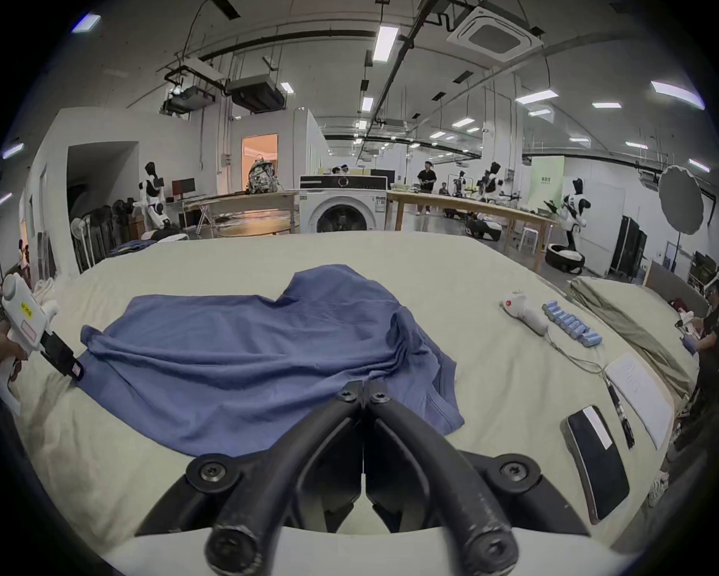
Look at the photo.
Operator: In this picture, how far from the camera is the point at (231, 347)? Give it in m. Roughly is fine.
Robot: 0.3 metres
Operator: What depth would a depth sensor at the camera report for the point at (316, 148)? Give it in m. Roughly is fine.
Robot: 6.5 metres
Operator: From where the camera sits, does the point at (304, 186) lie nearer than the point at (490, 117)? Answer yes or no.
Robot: yes
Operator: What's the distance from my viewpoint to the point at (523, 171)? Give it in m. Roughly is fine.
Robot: 4.6 metres
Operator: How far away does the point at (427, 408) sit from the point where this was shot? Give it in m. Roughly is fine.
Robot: 0.2 metres
